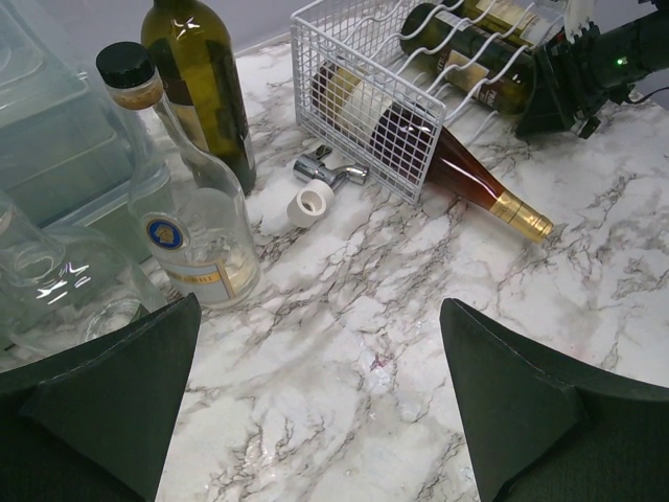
Question: If I stand where the camera is, which way do I move my hand to go from the black cap located at [123, 63] to the gold cap located at [509, 208], right or left?
Answer: right

Question: From the camera's perspective, if the gripper moves sideways to knock the black cap located at [123, 63] aside, is the gripper side closest to the black cap located at [123, 63] its left or right?
Answer: left

Question: If you index the photo as a matrix with rows counted from the top, does the black cap located at [123, 63] sit in a later row than the gold cap located at [509, 208]?
Answer: no

